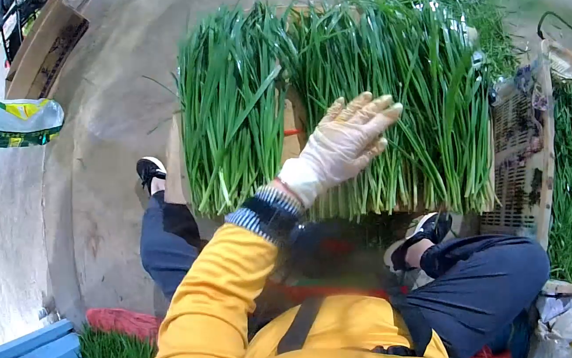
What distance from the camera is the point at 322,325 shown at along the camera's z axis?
31.0 centimetres

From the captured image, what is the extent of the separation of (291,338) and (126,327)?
95.3 centimetres

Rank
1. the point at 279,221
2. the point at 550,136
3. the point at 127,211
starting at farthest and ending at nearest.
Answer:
the point at 127,211, the point at 550,136, the point at 279,221

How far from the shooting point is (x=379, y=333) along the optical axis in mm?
279

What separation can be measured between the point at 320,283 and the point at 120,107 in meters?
1.030

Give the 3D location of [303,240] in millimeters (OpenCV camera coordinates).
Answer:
(49, 177, 774)

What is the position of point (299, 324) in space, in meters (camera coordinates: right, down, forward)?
(0.011, 0.191, 0.320)

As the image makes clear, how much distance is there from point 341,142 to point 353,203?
0.393 feet

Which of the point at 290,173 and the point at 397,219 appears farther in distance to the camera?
the point at 397,219

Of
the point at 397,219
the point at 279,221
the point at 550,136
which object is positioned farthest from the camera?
the point at 397,219

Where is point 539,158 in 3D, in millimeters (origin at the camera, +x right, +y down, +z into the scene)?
(571, -56, 414)

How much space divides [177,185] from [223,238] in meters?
0.238

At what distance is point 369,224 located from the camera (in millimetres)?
756

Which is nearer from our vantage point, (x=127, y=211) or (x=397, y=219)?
(x=397, y=219)

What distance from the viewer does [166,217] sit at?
0.584 metres

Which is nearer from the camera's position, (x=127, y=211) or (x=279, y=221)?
(x=279, y=221)

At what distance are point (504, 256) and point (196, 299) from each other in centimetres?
47.5

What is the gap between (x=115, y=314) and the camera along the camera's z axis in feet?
2.755

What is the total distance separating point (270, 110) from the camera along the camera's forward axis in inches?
17.22

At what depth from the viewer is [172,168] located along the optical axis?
1.612 ft

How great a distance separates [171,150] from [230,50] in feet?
0.705

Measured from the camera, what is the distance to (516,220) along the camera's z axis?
49.0 centimetres

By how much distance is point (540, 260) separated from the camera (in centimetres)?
28.8
